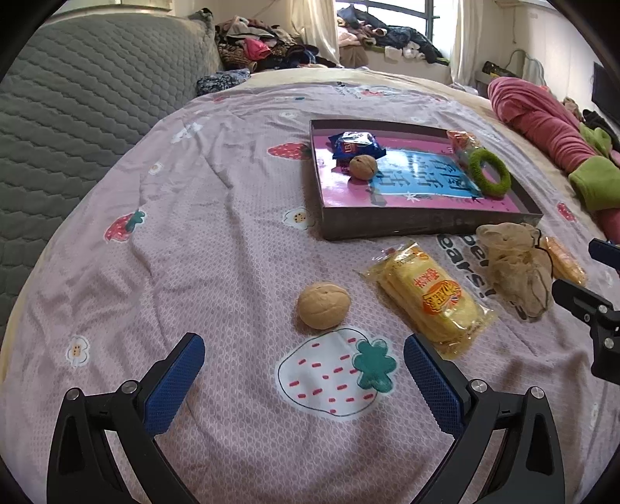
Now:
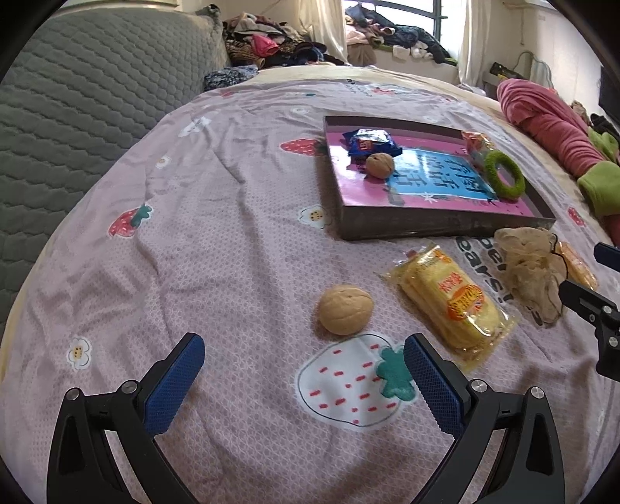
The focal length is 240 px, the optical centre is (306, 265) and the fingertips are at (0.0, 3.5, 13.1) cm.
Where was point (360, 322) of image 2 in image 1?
[336, 317]
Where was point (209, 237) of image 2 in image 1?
[199, 240]
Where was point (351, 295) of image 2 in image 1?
[327, 291]
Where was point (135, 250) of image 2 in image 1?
[130, 254]
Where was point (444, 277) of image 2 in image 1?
[420, 273]
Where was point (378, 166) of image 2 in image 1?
[360, 168]
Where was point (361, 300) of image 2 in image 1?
[337, 296]
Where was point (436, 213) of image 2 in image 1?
[417, 212]
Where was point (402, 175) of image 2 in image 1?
[386, 176]
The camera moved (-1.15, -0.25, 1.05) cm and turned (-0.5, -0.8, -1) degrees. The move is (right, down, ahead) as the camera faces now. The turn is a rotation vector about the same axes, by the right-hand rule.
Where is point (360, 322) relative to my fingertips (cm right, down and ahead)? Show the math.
Same point in image 1: (336, 317)
Lens distortion: small
Without the rotation = (336, 317) rotated by (0.5, 0.8, 1) degrees = (338, 315)
Shift in x = 338 - 360 = -22 px
Pixels from centre = 338 - 306 = 32 px
Depth = (focal length × move right - pixels from centre × move ahead) / shift = (240 × (-1.15) - 32 × 1.05) / (-22) = (-276 - 33.6) / (-22) = -309.6 / (-22) = 14.1 cm
Right of the camera ≈ 3.3 cm
Down from the camera ≈ 3.5 cm
From the fingertips = (right, down, depth) - fingertips = (3.3, 3.5, 14.1) - (0.0, 3.5, 13.1) = (3.3, 0.0, 1.0) cm
Between the fingers? maybe
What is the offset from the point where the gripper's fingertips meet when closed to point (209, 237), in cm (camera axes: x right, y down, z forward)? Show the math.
Same point in image 1: (199, 240)
Lens distortion: small
Without the rotation = (199, 240) rotated by (0.5, 0.8, 1) degrees = (203, 236)
Shift in x = 203 - 209 = -6 px, too small to triangulate
Depth ≈ 19.8 cm
Right of the camera ≈ -8.5 cm
Down from the camera ≈ -2.5 cm
From the fingertips = (right, down, depth) - fingertips = (-8.5, -2.5, 19.8) - (0.0, 3.5, 13.1) = (-8.5, -6.0, 6.7) cm
Between the fingers? no
